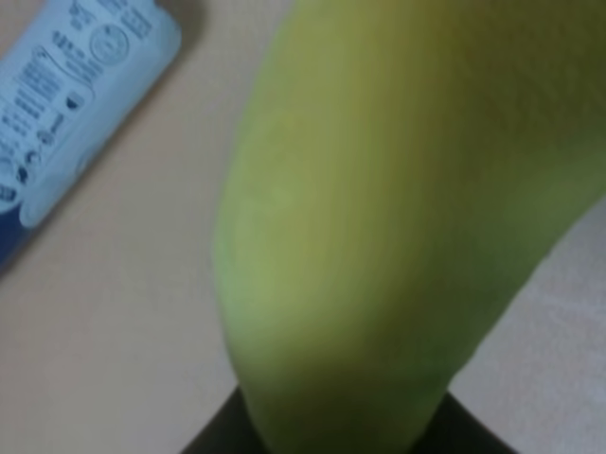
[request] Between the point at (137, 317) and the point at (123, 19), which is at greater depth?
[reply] the point at (137, 317)
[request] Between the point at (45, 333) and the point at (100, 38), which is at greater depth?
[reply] the point at (45, 333)
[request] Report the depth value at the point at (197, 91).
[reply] Somewhere near 27.0 cm.
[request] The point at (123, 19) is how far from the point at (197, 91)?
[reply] It's about 5.4 cm.
